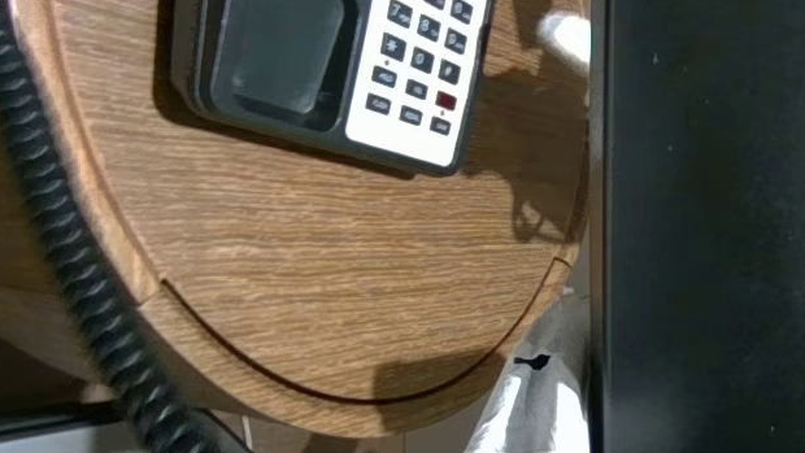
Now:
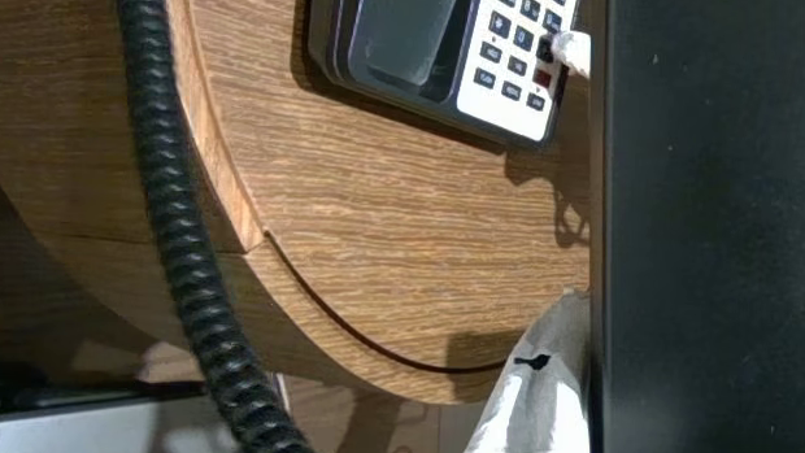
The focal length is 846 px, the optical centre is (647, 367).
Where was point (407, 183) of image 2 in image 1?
[321, 216]
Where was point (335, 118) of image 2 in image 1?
[236, 156]
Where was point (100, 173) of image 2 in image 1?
out of view
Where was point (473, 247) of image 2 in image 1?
[397, 275]
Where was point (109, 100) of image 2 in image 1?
out of view
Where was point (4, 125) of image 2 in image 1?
out of view
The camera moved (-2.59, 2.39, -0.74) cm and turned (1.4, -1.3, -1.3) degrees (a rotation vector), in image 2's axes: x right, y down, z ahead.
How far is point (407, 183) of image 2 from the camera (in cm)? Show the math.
In image 1: (321, 216)
Lens distortion: small
With the camera's turn undone = (321, 216) rotated by (-1.4, 1.3, 1.3) degrees = (347, 231)
Shift in x = 347 - 407 = -60 px
Pixels from centre = 347 - 647 = -300 px
Depth = (focal length * move right - pixels from centre * move ahead) / shift = (846 * (-2.59) - (-300) * (-0.74)) / (-60) = (-2191.14 - 222) / (-60) = -2413.14 / (-60) = 40.2 cm
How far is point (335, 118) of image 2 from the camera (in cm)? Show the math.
In image 1: (236, 156)
Lens distortion: small
With the camera's turn undone = (236, 156) rotated by (-1.4, 1.3, 1.3) degrees = (266, 171)
Shift in x = 266 - 335 = -69 px
Pixels from centre = 266 - 647 = -381 px
Depth = (focal length * move right - pixels from centre * move ahead) / shift = (846 * (-2.59) - (-381) * (-0.74)) / (-69) = (-2191.14 - 281.94) / (-69) = -2473.08 / (-69) = 35.8 cm
